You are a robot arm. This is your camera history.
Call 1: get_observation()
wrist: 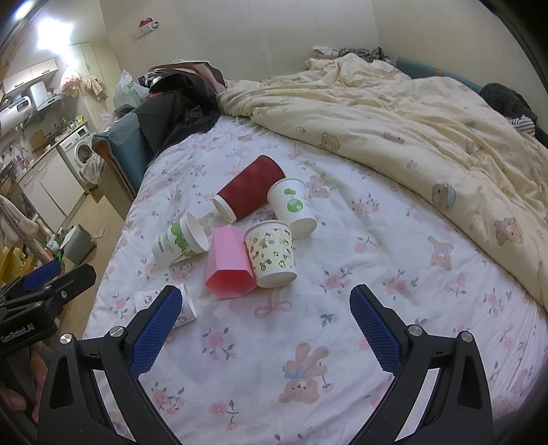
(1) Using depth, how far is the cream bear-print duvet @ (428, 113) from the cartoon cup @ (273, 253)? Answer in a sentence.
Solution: A string stretched from the cream bear-print duvet @ (428, 113) to the cartoon cup @ (273, 253) would measure 25.7 inches.
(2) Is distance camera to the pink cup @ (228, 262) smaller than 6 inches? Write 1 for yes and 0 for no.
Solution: 0
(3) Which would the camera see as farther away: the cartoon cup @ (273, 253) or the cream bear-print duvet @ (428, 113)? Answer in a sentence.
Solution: Comparing how far the cartoon cup @ (273, 253) and the cream bear-print duvet @ (428, 113) are from the camera, the farther is the cream bear-print duvet.
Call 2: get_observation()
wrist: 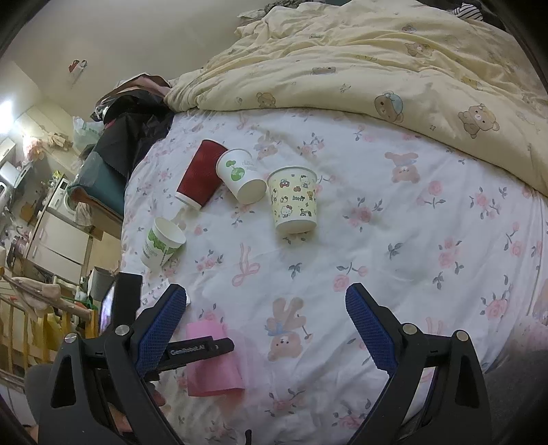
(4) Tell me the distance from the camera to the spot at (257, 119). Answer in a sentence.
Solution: From the viewpoint of this photo, the spot at (257, 119) is 18.5 inches away.
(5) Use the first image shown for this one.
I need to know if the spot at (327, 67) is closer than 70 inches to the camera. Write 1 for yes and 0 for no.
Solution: 1
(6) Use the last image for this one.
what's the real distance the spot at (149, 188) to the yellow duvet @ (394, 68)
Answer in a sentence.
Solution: Going straight from the spot at (149, 188) to the yellow duvet @ (394, 68) covers 27.3 inches.
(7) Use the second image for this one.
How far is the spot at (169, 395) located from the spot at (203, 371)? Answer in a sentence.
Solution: The 3D distance between the spot at (169, 395) and the spot at (203, 371) comes to 5.5 inches.
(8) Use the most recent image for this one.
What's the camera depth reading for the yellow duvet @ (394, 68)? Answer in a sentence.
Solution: The camera is separated from the yellow duvet @ (394, 68) by 10.8 inches.
